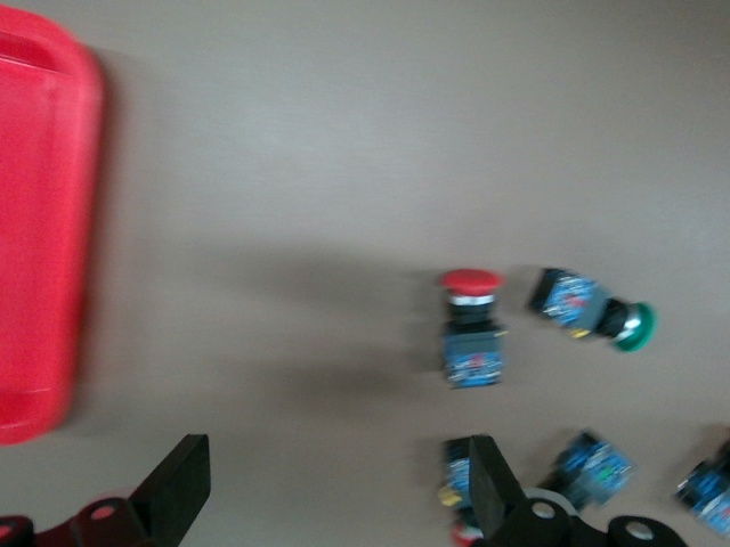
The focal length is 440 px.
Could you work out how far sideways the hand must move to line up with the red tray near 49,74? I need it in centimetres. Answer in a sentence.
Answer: The lateral move that lines the hand up with the red tray near 49,74 is 19.0 cm left.
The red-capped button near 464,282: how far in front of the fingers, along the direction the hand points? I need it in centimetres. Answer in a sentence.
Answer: For the fingertips to be even with the red-capped button near 464,282, the arm must advance 14.0 cm.
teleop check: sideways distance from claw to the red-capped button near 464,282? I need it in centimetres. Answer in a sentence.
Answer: Measured left/right from the fingertips, the red-capped button near 464,282 sits 7.5 cm right.
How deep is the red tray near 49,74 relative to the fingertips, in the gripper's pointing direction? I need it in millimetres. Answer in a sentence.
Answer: To be level with the red tray near 49,74, the gripper must still advance 126 mm.
